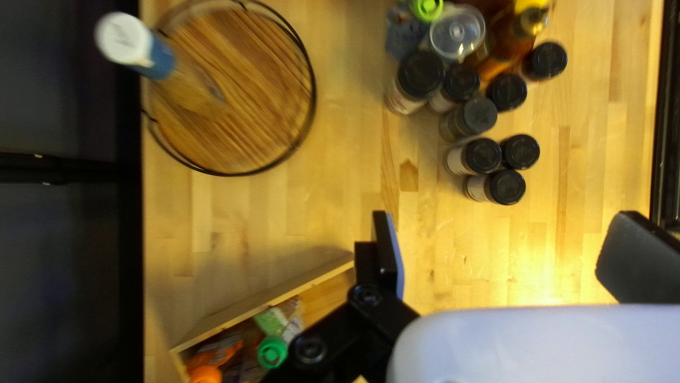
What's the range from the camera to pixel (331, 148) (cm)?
Around 56.9 centimeters.
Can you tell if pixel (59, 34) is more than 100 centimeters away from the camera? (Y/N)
N
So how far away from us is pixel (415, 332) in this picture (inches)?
3.0 inches from the camera.
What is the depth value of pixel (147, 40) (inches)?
I'd say 12.9 inches.
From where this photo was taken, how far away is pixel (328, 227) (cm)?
Roughly 57.3 centimeters from the viewpoint.
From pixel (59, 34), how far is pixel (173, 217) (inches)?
That's roughly 14.2 inches.
